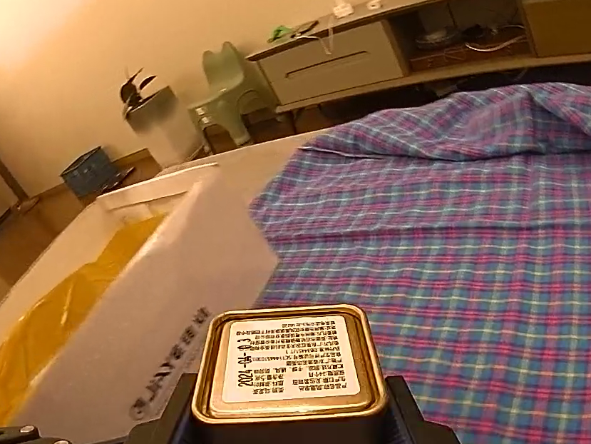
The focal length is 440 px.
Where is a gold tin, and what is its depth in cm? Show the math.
Position in the image: (289, 397)
Edge pixels: (198, 422), (383, 410)
Span in the image = √((383 − 198)² + (422 − 410)²) = 185 px
Real span ≈ 4.3 cm
Depth = focal length × real span ÷ span in the image = 440 × 4.3 ÷ 185 = 10.2 cm
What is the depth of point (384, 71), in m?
1.502
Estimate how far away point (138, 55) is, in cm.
239.0
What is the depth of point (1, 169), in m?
4.586
